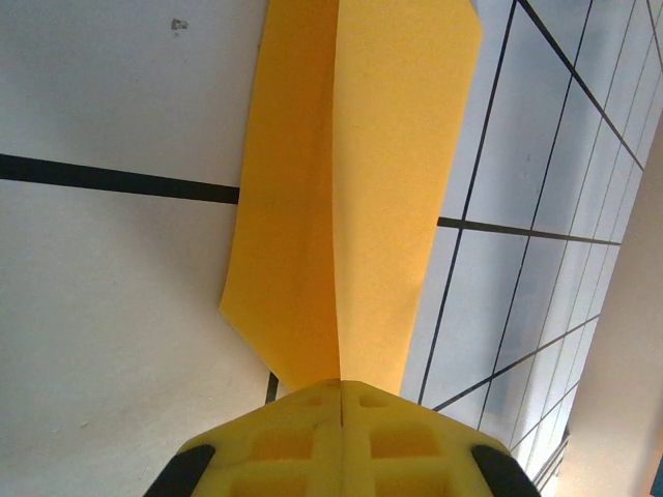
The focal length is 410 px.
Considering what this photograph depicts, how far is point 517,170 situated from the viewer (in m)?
0.22

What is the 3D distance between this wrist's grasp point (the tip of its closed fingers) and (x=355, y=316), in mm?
43

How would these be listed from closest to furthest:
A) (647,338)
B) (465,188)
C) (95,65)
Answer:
(95,65) < (465,188) < (647,338)

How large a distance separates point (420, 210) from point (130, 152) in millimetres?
104

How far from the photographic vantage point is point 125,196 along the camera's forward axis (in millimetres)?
79

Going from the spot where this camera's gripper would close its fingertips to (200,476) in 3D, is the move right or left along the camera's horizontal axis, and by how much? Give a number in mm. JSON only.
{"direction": "left", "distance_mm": 19}

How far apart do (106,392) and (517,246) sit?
23.1cm

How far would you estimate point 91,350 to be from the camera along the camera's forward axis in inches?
3.22

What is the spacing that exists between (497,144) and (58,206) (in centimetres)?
18.1

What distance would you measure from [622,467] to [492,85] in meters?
0.69

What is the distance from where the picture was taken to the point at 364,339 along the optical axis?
0.14 meters

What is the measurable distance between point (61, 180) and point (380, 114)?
0.278 ft

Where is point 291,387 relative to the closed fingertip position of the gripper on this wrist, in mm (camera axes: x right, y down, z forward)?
(-12, 5, 22)

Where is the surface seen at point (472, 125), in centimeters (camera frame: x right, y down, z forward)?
(6.0, -5.3, 17.1)

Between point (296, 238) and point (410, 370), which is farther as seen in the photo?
point (410, 370)

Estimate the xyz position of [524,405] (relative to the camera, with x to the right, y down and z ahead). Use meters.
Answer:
(0.177, 0.140, 0.369)

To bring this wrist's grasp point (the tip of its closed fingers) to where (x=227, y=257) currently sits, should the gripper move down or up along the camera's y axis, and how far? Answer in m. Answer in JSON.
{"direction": "up", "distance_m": 0.033}

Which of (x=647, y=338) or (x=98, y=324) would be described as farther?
(x=647, y=338)

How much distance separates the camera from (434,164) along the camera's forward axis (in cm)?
15.3

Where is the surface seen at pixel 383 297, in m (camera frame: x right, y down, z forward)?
(0.019, 0.017, 0.147)

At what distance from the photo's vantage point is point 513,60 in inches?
7.26

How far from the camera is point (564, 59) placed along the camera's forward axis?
0.753 ft

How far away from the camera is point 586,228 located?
37.4cm

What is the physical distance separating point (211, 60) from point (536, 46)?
0.18 meters

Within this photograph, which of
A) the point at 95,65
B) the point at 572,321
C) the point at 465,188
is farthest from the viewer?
the point at 572,321

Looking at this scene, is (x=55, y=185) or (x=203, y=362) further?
(x=203, y=362)

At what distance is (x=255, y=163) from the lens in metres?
0.10
